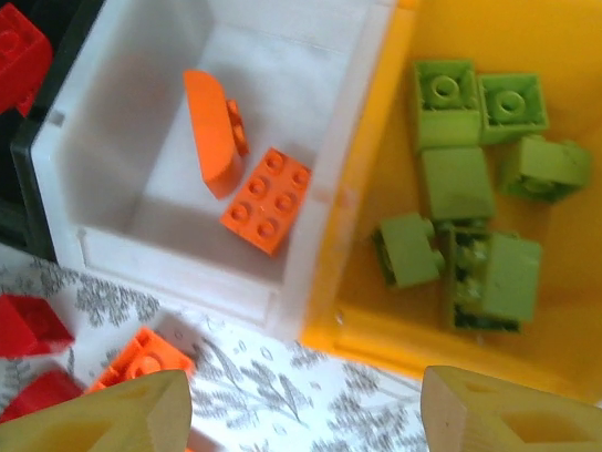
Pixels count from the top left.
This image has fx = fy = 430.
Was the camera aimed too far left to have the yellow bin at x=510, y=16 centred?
Yes
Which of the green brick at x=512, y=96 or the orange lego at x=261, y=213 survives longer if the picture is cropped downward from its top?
The orange lego
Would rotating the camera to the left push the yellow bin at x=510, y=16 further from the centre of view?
Yes
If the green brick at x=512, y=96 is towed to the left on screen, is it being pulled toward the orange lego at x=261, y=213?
Yes
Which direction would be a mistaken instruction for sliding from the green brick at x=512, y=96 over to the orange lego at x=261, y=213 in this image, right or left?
Right
